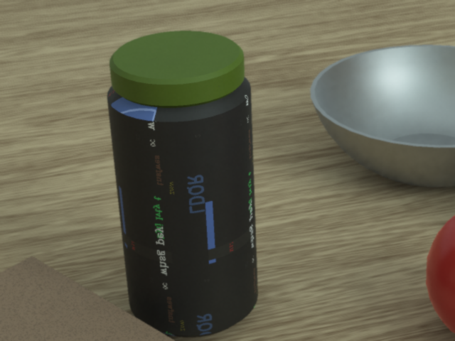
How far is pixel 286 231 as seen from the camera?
651 mm

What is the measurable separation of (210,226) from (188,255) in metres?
0.019

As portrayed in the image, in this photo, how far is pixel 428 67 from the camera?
0.772 metres

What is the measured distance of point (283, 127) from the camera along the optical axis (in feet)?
2.563

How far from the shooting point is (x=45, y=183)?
72.0 cm

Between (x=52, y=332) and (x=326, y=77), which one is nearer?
(x=52, y=332)

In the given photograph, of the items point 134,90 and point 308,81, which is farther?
point 308,81

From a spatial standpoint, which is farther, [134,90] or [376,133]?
[376,133]

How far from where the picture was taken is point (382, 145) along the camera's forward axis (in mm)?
642

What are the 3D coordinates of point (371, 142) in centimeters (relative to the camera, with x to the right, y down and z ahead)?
(9.0, -1.7, 64.6)

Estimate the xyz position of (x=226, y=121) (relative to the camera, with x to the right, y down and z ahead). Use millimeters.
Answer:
(-1, -24, 502)

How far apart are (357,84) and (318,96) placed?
57 mm

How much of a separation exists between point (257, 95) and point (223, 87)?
13.31 inches

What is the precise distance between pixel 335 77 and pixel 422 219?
14.0cm

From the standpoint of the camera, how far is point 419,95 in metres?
0.771

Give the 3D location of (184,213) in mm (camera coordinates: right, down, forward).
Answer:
(-21, 21, 517)

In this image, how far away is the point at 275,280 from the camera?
0.605 meters

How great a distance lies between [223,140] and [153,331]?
0.354 feet

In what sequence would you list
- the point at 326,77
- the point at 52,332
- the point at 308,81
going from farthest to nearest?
the point at 308,81 > the point at 326,77 > the point at 52,332

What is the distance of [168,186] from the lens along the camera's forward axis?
0.510m

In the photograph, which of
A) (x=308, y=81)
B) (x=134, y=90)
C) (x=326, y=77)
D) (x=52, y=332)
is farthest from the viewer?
(x=308, y=81)

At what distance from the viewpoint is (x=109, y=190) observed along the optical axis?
2.321ft

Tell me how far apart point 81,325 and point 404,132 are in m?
0.316
